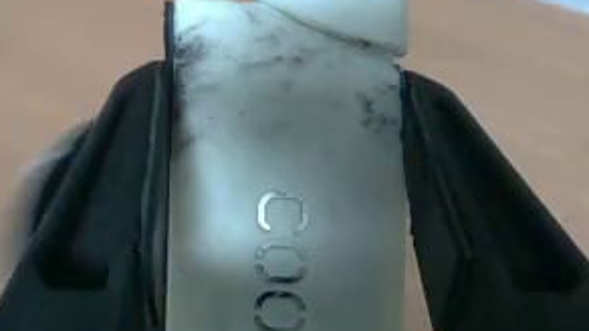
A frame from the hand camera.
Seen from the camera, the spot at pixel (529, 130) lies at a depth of 572 mm.
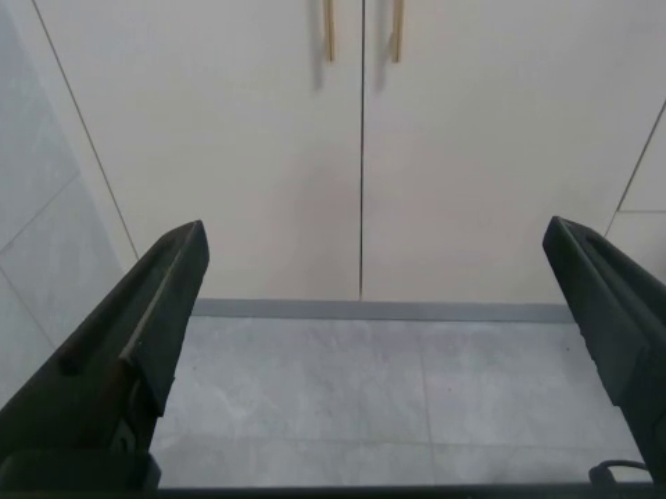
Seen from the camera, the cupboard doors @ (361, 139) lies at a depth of 642 mm.
